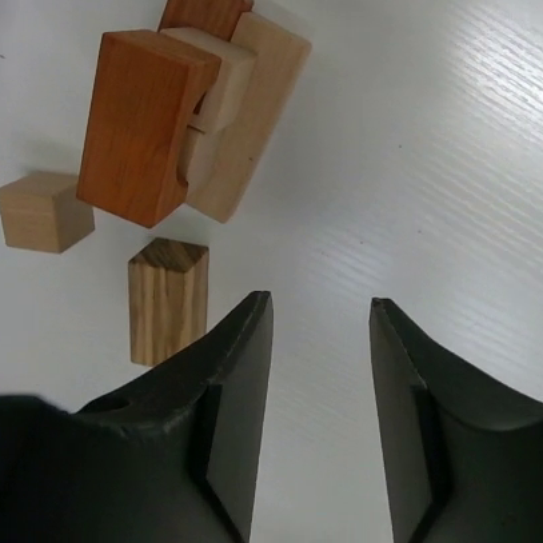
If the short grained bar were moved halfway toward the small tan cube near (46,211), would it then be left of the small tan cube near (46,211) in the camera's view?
no
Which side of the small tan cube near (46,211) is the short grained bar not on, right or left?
left
